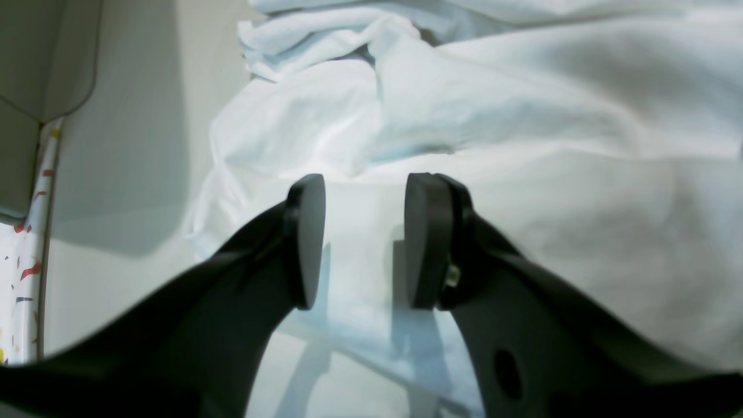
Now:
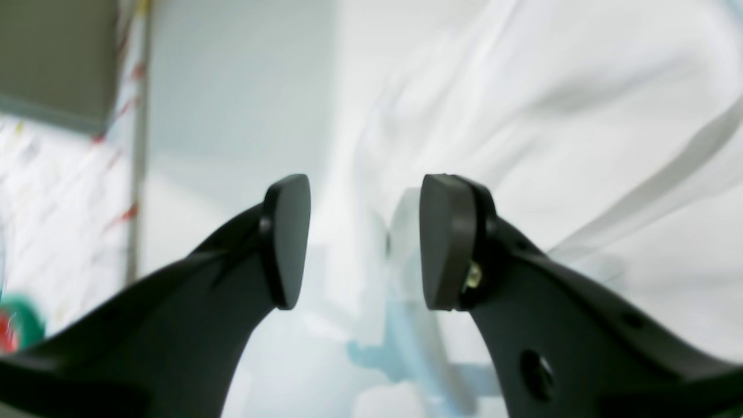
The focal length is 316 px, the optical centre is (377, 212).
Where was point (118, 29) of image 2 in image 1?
[38, 149]
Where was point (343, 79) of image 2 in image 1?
[194, 136]
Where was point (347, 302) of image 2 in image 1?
hidden
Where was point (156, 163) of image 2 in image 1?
[57, 232]
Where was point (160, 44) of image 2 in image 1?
[68, 151]
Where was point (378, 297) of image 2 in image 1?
hidden
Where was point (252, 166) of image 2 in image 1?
[130, 212]
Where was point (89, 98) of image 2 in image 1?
[7, 195]
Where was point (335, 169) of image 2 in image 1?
[191, 195]
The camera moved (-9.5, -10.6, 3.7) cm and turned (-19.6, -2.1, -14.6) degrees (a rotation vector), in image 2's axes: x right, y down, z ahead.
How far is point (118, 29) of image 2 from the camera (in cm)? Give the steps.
In image 1: (38, 149)
Lens distortion: too large to triangulate
Depth by eye ≈ 22.5 cm
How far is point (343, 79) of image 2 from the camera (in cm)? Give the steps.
In image 1: (194, 136)
Lens distortion: small
Without the rotation = (194, 136) rotated by (19.6, 2.1, 14.6) degrees = (221, -44)
Shift in y = -44 - 79 = -123 px
Pixels from centre = -44 - 212 = -256 px
Depth = (focal length · move down - pixels from centre · move ahead) / shift = (316 · (-10.6) - (-256) · 3.7) / (-123) = (-3349.6 - (-947.2)) / (-123) = -2402.4 / (-123) = 19.5 cm
